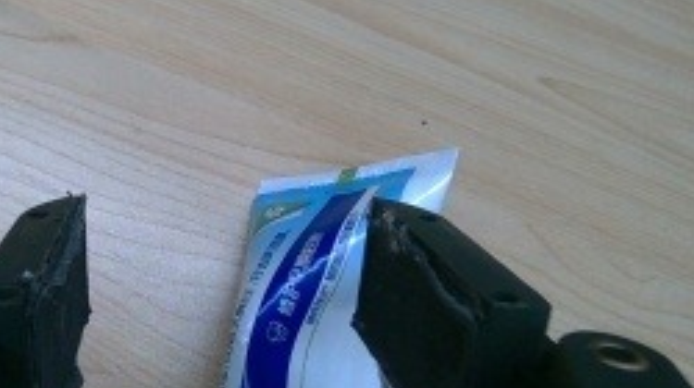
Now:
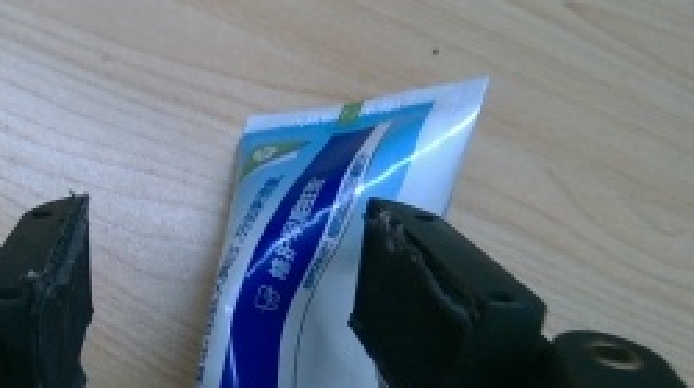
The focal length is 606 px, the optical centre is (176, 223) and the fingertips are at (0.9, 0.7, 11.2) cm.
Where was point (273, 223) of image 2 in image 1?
[281, 269]
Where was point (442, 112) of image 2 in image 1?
[421, 177]
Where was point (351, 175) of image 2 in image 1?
[345, 230]
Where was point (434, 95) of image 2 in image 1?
[415, 163]
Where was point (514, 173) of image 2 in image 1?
[496, 227]
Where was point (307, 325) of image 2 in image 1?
[312, 353]
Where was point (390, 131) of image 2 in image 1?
[377, 193]
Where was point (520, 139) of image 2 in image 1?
[501, 198]
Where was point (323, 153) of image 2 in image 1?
[323, 212]
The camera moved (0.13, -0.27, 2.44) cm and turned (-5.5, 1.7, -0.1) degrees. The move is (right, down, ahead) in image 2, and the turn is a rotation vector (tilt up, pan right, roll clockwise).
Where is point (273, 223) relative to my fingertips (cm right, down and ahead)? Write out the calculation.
Match in image 1: (281, 269)
Lens distortion: small
Without the rotation = (281, 269) rotated by (5.5, -1.7, 0.1) degrees = (262, 211)
Parallax in y = 211 - 223 = -12 px
Pixels from centre = 211 - 223 = -12 px
Depth = (focal length * move down - pixels from centre * move ahead) / parallax = (606 * (-0.27) - (-12) * 2.44) / (-12) = (-163.62 - (-29.28)) / (-12) = -134.34 / (-12) = 11.2 cm
Right of the camera = (x - centre x) * depth / focal length = (273 - 176) * 11.2 / 606 = 1.8 cm
Down from the camera = (y - centre y) * depth / focal length = (223 - 223) * 11.2 / 606 = 0.0 cm
From the fingertips = (right, down, depth) - fingertips = (1.8, 0.0, 11.2) - (0.9, 0.7, 11.2) = (0.9, -0.7, 0.0) cm
Between the fingers? yes
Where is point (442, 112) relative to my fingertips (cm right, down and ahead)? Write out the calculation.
Match in image 1: (421, 177)
Lens distortion: small
Without the rotation = (421, 177) rotated by (5.5, -1.7, 0.1) degrees = (403, 119)
Parallax in x = 403 - 442 = -39 px
Pixels from centre = 403 - 176 = 227 px
Depth = (focal length * move right - pixels from centre * move ahead) / parallax = (606 * 0.13 - 227 * 2.44) / (-39) = (78.78 - 553.88) / (-39) = -475.1 / (-39) = 12.2 cm
Right of the camera = (x - centre x) * depth / focal length = (442 - 176) * 12.2 / 606 = 5.4 cm
Down from the camera = (y - centre y) * depth / focal length = (112 - 223) * 12.2 / 606 = -2.2 cm
From the fingertips = (right, down, depth) - fingertips = (5.4, -2.2, 12.2) - (0.9, 0.7, 11.2) = (4.5, -2.9, 1.0) cm
Between the fingers? no
